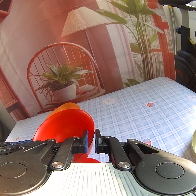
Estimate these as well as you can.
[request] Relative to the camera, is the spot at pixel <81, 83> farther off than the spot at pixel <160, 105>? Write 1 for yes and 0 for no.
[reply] 1
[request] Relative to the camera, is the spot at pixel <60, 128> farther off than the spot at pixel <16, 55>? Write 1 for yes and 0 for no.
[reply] 0
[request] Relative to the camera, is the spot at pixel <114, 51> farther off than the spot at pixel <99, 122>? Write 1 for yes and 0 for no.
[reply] 1
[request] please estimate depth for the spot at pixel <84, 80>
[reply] 63.2 centimeters
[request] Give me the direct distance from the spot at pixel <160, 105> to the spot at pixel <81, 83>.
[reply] 43.5 centimeters
